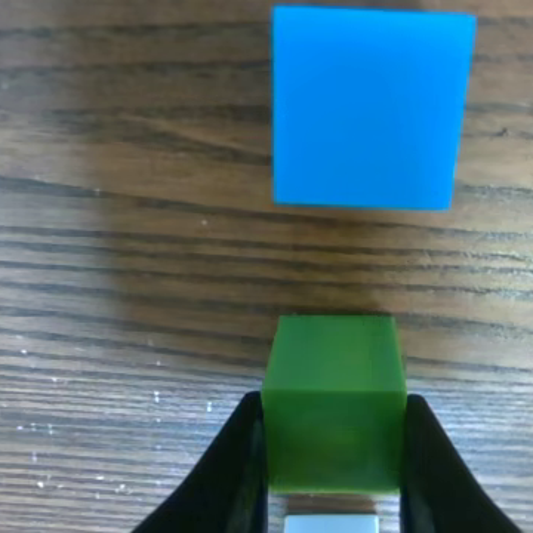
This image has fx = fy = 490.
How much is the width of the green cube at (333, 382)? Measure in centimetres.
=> 2.5 cm
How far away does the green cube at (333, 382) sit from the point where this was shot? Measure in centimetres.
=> 8.8 cm
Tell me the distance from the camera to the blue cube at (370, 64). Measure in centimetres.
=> 6.4 cm
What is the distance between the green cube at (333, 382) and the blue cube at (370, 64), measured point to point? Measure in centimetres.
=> 5.3 cm
